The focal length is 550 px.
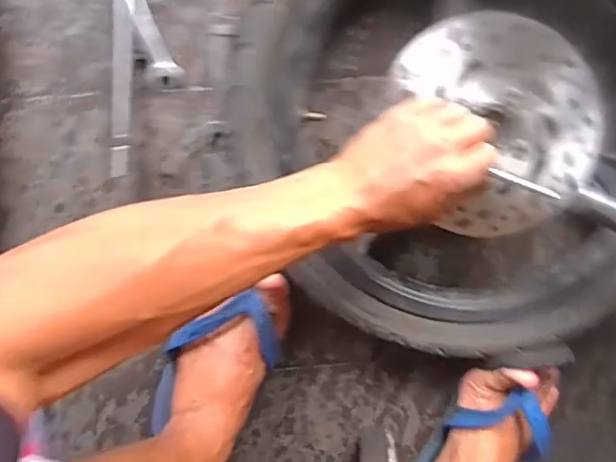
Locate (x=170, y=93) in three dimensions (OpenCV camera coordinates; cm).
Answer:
(-13.2, -13.6, 56.3)

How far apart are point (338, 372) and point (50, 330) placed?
0.371m

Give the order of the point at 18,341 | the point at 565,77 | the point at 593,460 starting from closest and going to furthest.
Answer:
the point at 18,341 → the point at 565,77 → the point at 593,460

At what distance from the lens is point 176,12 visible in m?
0.545

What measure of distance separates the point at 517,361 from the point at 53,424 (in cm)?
48.8

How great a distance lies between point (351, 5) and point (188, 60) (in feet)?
0.577

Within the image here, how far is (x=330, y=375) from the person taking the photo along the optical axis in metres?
0.610

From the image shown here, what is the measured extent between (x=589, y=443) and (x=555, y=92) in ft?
1.313

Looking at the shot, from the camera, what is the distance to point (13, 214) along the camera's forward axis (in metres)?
0.613

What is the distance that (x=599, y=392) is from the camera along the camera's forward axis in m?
0.576

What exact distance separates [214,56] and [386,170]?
0.837 ft

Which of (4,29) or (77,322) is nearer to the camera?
(77,322)

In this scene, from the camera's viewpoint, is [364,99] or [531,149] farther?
[364,99]

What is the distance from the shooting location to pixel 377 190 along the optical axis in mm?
390

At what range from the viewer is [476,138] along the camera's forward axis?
405mm

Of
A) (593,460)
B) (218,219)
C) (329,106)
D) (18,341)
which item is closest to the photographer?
(18,341)

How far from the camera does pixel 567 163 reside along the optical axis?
44.4 cm

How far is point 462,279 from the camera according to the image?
0.553 meters

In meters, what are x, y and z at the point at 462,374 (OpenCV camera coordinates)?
(0.161, 0.147, 0.565)

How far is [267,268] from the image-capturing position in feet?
1.235

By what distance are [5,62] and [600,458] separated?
746mm

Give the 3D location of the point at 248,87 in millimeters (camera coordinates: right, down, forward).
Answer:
(-50, -128, 499)

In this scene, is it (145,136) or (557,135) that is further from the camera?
(145,136)
